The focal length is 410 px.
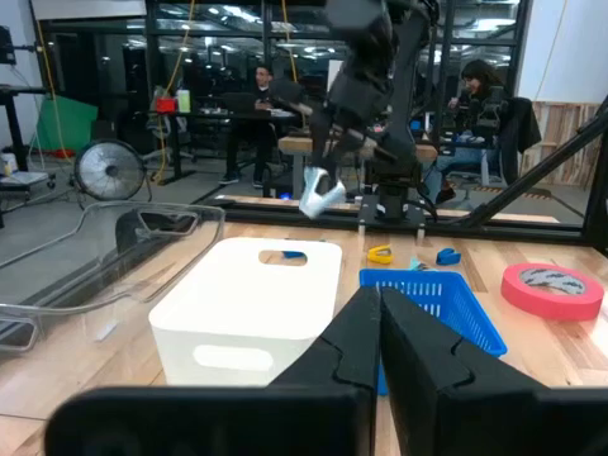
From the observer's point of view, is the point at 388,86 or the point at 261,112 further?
the point at 261,112

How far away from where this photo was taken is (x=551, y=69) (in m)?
3.511

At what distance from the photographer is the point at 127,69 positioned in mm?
4376

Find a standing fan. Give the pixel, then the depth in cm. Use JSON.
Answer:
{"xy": [105, 171], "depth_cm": 354.5}

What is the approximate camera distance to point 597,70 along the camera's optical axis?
3370mm

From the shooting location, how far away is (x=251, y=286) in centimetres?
50.0

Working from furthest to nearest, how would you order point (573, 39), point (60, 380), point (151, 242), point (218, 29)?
point (218, 29) → point (573, 39) → point (151, 242) → point (60, 380)

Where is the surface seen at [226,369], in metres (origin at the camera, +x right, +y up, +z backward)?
(-0.057, -0.105, -0.310)

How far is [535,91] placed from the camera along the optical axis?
142.55 inches

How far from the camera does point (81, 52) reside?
173.43 inches

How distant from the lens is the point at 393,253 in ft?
2.189

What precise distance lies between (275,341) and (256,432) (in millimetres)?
267

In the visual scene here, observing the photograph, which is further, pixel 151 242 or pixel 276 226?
pixel 276 226

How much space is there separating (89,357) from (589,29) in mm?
4354

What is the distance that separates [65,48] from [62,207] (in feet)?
5.705

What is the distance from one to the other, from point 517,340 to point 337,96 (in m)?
0.343

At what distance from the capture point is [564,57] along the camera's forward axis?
11.303ft

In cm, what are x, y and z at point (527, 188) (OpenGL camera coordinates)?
(39.4, 7.1, -68.8)
